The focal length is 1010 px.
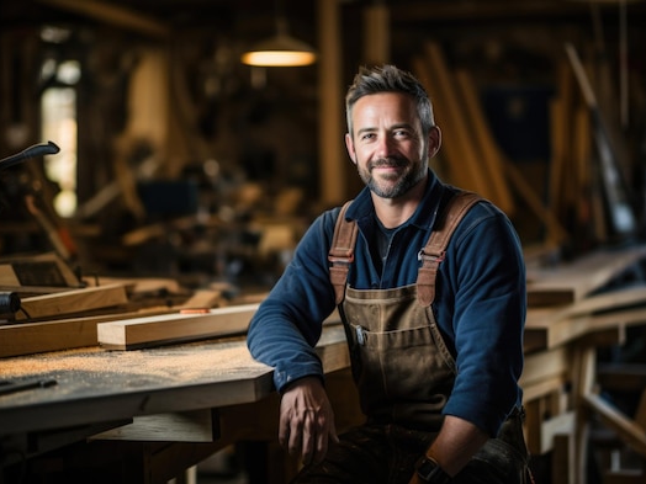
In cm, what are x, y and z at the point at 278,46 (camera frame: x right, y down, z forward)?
(-29, -128, 657)

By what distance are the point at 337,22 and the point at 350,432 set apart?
6.72 meters

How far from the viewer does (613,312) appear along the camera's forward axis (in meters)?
4.71

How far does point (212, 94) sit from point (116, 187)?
2.15 meters

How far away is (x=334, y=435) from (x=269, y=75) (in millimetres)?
10241

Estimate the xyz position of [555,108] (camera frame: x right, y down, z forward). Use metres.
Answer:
(2.10, -1.20, 9.06)

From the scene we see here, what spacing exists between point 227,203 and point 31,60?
2.99 m

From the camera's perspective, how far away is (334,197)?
8945 mm

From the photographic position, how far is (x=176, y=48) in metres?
12.6

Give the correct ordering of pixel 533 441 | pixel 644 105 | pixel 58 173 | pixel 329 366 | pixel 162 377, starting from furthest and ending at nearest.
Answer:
pixel 58 173 > pixel 644 105 > pixel 533 441 > pixel 329 366 > pixel 162 377

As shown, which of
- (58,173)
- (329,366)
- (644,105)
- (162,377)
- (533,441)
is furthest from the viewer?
(58,173)

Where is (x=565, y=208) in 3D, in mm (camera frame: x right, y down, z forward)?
(1920, -264, 7941)

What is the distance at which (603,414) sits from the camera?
439 cm

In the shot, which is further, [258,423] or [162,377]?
[258,423]

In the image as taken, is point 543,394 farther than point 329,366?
Yes

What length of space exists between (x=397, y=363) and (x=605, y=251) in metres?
4.37

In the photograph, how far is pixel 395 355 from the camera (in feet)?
8.87

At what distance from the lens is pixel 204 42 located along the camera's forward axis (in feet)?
41.3

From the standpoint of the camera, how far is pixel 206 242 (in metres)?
7.20

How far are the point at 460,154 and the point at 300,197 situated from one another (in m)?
2.56

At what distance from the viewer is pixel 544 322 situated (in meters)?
3.58

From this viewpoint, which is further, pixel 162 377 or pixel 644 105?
pixel 644 105

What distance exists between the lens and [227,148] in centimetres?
1320
